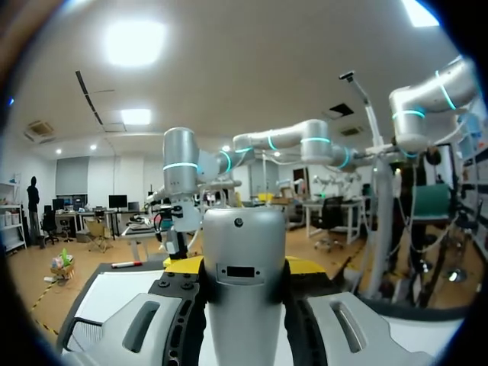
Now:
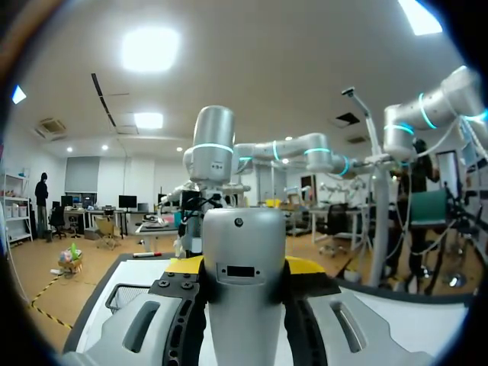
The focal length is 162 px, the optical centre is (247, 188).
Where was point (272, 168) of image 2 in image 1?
[264, 161]
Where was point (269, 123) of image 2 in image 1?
[260, 116]
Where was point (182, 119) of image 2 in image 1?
[170, 113]
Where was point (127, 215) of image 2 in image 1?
[118, 215]
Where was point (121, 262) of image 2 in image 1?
[99, 275]
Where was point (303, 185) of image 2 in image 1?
[295, 178]
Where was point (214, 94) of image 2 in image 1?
[202, 86]
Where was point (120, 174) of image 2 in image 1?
[110, 174]
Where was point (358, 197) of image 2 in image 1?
[353, 189]
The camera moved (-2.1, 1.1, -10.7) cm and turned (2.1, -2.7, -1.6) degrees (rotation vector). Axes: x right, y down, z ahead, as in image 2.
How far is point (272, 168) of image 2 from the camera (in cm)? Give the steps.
Match in image 1: (264, 161)
Lens distortion: small
Corrected for the turn = (264, 161) rotated by (-2.1, 2.7, 1.6) degrees = (272, 168)
Disparity in x = 272 - 272 = 0 px, too small to triangulate
Depth ≈ 524.7 cm
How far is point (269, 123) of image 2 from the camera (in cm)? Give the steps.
Match in image 1: (260, 116)
Lens distortion: too large to triangulate
Depth ≈ 323.2 cm
